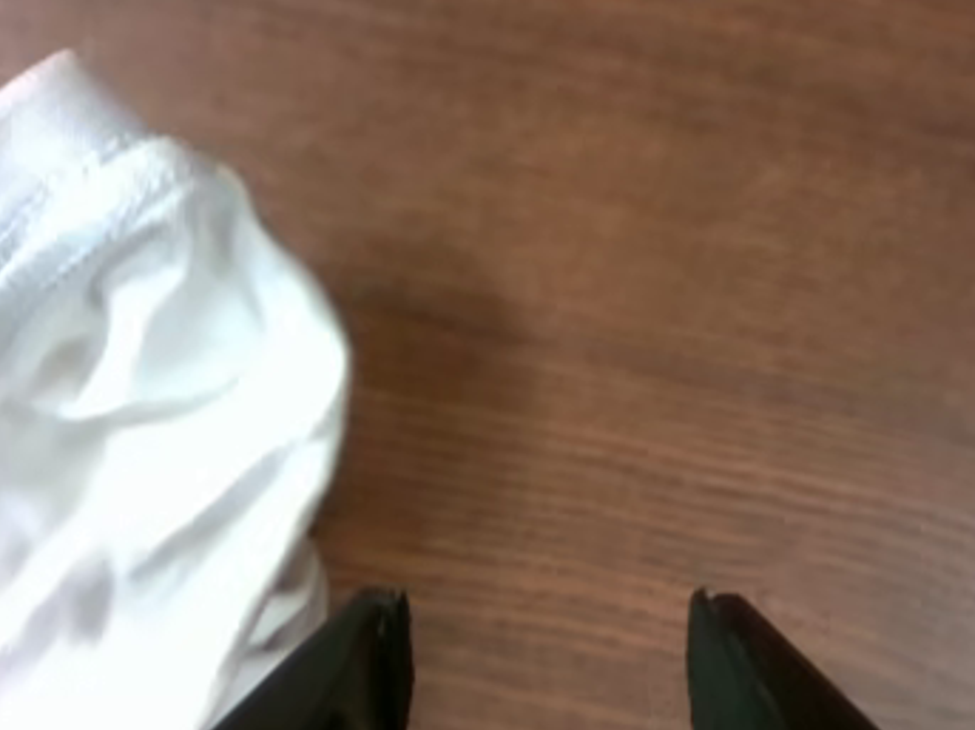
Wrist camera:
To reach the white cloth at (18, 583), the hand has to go left.
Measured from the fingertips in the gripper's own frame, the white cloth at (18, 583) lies 7.8 cm left, 2.4 cm down and 3.3 cm forward.
